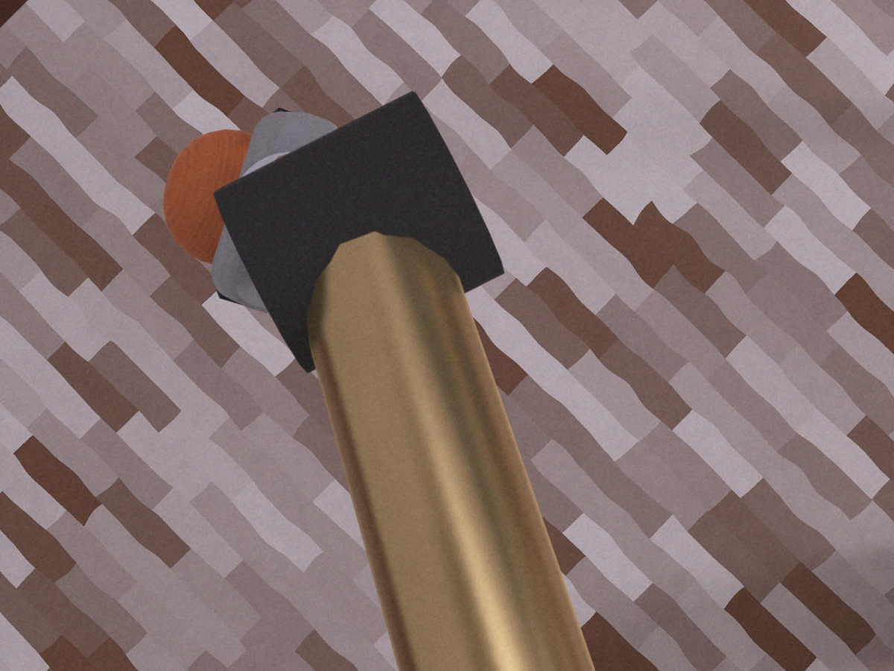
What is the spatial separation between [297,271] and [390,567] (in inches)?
5.00

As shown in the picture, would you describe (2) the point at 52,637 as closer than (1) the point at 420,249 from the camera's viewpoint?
No

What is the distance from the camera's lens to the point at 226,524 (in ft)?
3.500

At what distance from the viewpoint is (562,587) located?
22.26 inches

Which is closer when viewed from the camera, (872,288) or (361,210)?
(361,210)

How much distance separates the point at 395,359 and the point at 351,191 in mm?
74

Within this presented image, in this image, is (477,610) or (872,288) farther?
(872,288)

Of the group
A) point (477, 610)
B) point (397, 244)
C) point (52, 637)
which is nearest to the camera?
point (477, 610)

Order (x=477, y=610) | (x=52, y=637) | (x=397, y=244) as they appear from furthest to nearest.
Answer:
(x=52, y=637), (x=397, y=244), (x=477, y=610)

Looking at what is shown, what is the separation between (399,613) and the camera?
1.830ft

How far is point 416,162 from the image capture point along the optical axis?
0.630 m

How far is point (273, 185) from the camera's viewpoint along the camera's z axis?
2.102 ft

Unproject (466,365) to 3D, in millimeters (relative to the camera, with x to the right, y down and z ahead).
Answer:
(7, 11, 603)

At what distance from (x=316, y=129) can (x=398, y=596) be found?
28.4 cm

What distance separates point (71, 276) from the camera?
3.517 feet

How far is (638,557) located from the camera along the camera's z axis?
3.496 ft

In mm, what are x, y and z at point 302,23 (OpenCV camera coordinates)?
(-94, -203, 1077)

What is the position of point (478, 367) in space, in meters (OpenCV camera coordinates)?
(0.012, 0.012, 0.608)

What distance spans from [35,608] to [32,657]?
0.031m

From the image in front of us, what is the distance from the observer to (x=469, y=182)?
1.073 metres

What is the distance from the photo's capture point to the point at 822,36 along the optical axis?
1.076 m

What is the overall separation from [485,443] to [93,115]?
57.9 centimetres
